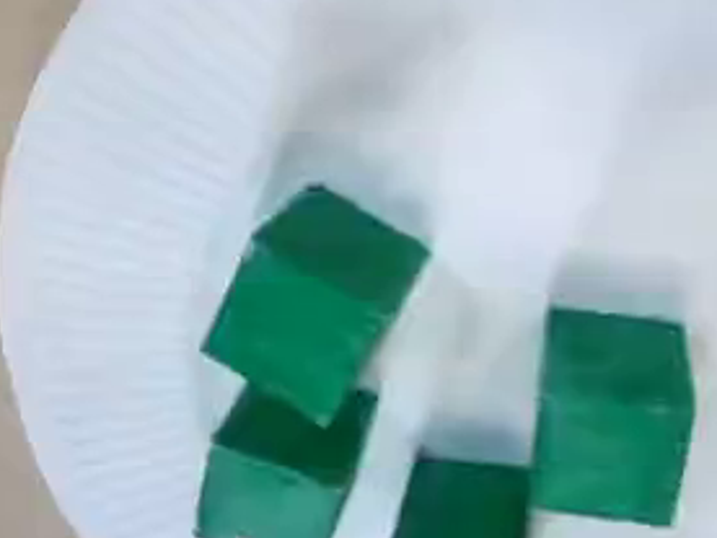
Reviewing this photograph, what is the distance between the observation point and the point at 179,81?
0.128 m

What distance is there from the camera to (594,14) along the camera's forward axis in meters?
0.115

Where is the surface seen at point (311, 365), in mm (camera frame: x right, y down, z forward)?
(-6, 13, 123)

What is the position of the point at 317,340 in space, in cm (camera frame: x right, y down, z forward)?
(-0.6, 1.0, 12.1)

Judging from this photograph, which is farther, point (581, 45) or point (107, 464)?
point (107, 464)

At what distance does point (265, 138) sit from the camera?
0.133 m

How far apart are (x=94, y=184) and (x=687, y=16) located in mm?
88

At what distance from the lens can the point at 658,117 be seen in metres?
0.121

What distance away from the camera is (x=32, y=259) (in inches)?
5.73

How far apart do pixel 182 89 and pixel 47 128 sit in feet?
0.070

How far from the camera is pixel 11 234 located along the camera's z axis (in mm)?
143

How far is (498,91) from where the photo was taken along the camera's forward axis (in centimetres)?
12.3

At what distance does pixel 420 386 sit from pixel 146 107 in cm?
6.3

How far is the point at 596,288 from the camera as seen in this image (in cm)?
13.5

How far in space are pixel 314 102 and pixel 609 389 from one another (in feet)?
0.189

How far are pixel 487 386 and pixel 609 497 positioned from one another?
0.093 feet

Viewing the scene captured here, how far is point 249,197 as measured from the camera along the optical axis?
13.8cm

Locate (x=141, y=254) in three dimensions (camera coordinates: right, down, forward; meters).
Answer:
(-0.035, -0.002, 0.145)

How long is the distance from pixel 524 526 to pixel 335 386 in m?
0.042
